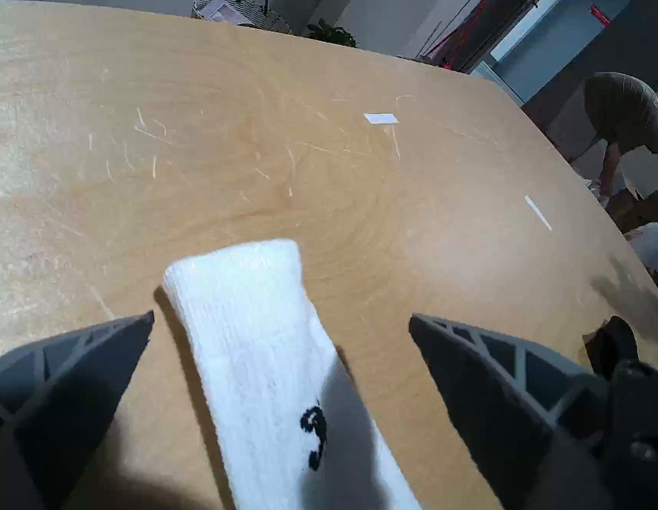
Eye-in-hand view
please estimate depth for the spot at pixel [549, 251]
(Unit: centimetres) 36.3 centimetres
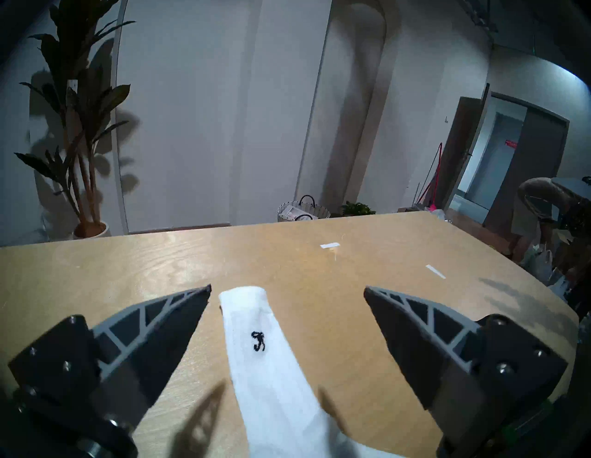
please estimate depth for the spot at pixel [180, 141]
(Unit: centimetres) 145.1 centimetres
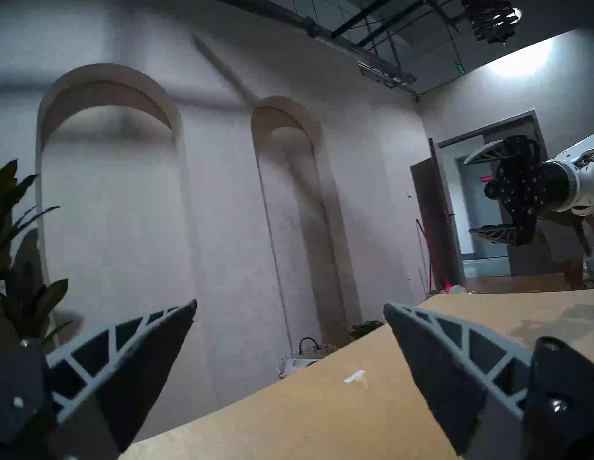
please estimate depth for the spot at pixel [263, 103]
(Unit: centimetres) 219.3 centimetres
